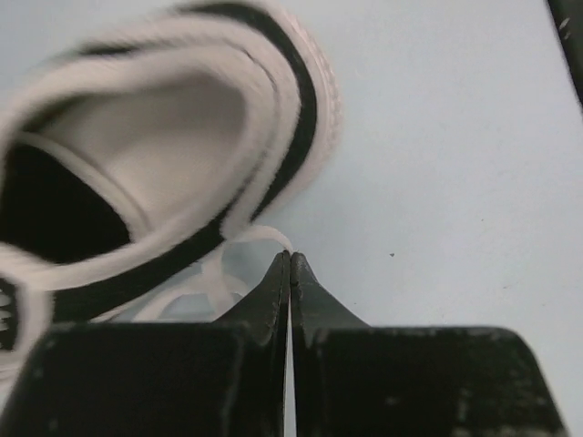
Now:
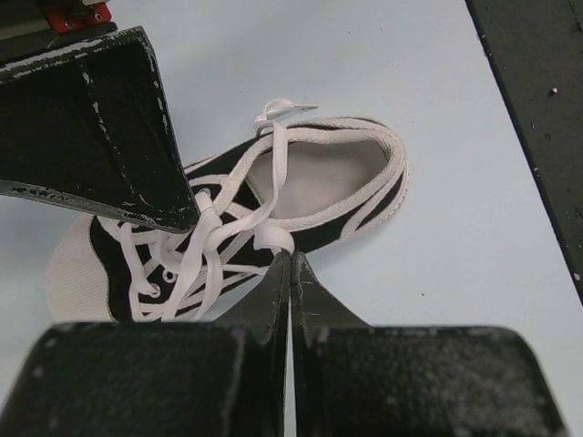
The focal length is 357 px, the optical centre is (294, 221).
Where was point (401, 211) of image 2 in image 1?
[344, 141]
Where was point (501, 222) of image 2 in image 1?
[504, 128]
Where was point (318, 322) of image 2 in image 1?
on the gripper
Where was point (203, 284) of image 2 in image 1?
hidden
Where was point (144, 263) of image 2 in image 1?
out of view
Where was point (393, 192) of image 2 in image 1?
[302, 147]
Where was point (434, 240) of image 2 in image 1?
[401, 176]
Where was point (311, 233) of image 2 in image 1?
[164, 259]
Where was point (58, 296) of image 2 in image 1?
out of view
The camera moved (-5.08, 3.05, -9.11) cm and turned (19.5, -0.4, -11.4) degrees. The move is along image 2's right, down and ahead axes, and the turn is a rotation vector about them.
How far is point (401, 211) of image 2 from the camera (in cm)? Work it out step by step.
Same point in image 1: (344, 141)
Lens distortion: small
With the camera's turn undone = (344, 141) rotated by (-19.5, 0.4, 11.4) degrees = (349, 275)
Disparity in y = 275 - 211 = 64 px
Pixels from centre = 275 - 221 = 54 px
Depth = (focal length * move down - pixels from centre * move ahead) / disparity = (357 * 3.05 - 54 * (-9.11)) / 64 = (1088.85 - (-491.94)) / 64 = 1580.79 / 64 = 24.7 cm
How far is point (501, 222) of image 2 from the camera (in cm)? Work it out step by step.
Same point in image 1: (504, 128)
Lens distortion: small
With the camera's turn undone = (504, 128) rotated by (-19.5, 0.4, 11.4) degrees = (507, 294)
Disparity in y = 294 - 222 = 72 px
Pixels from centre = 294 - 221 = 73 px
Depth = (focal length * move down - pixels from centre * move ahead) / disparity = (357 * 3.05 - 73 * (-9.11)) / 72 = (1088.85 - (-665.03)) / 72 = 1753.88 / 72 = 24.4 cm
